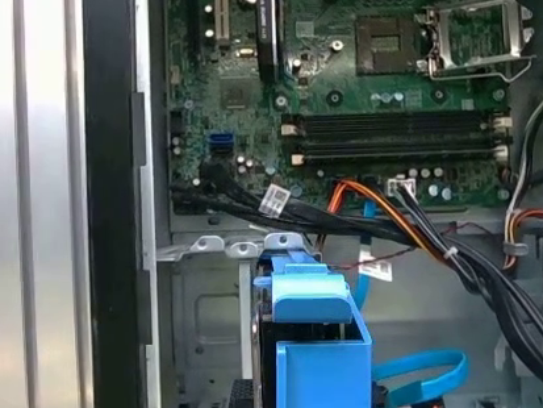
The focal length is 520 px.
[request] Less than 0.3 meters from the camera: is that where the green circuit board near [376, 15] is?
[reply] no
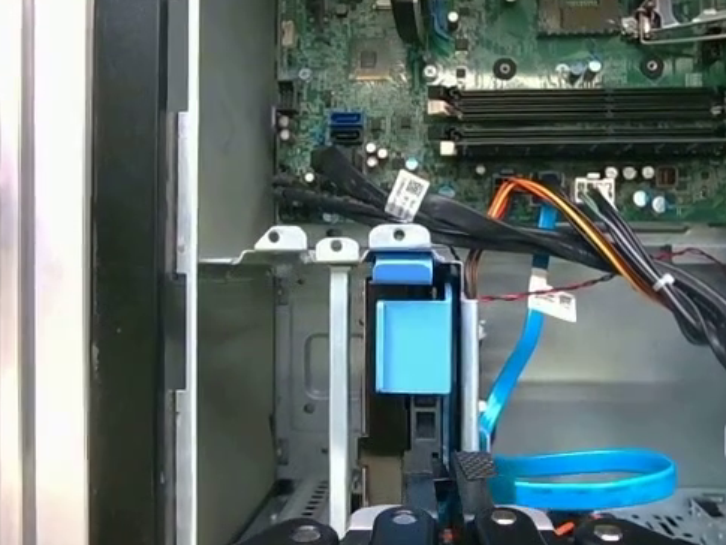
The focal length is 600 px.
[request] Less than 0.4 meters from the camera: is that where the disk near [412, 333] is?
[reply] yes
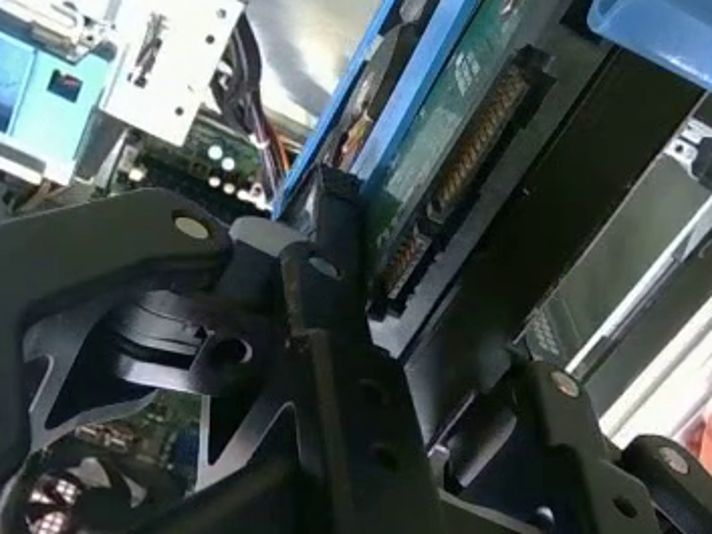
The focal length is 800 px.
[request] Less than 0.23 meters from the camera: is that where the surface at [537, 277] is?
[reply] yes
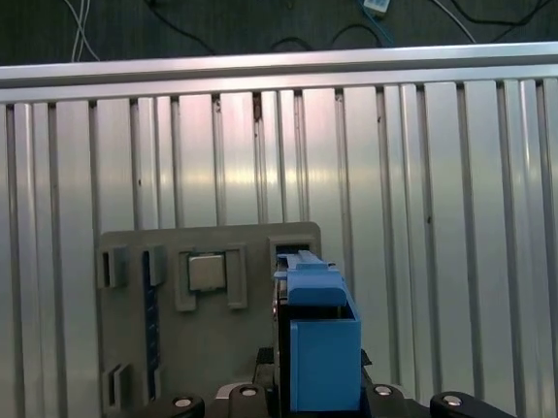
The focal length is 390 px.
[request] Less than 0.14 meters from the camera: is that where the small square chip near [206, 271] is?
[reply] no
